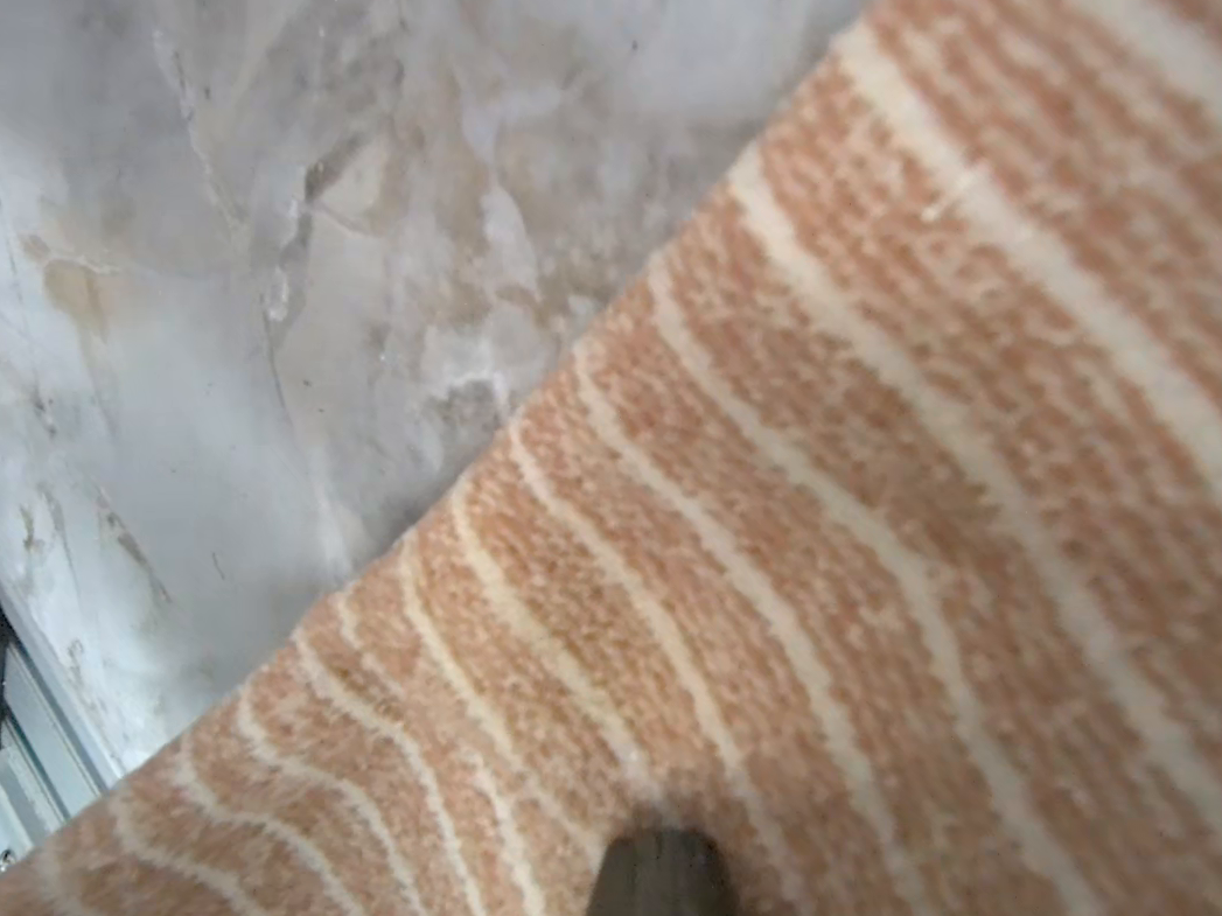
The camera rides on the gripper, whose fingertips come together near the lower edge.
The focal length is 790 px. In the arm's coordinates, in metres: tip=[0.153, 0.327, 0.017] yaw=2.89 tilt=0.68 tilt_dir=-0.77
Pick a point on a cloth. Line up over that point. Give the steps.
Cloth: pixel (1135, 530)
Going straight down, the gripper lands at: (682, 864)
Offset right in the image ~ 0.045 m
Offset up in the image ~ 0.047 m
Image right, in the arm's axes = (cos(yaw), sin(yaw)) = (cos(2.89), sin(2.89)) = (-0.969, 0.249)
Image up, in the arm's axes = (-sin(yaw), cos(yaw)) = (-0.249, -0.969)
Move = offset right * image right + offset up * image up = 0.045 * (-0.969, 0.249) + 0.047 * (-0.249, -0.969) = (-0.055, -0.034) m
New position = tip + move = (0.153, 0.327) + (-0.055, -0.034) = (0.098, 0.293) m
Length of the move = sqrt((-0.055)**2 + (-0.034)**2) = 0.065 m
Lined up before the move (within 0.02 m)? 0.065 >= 0.02, so no
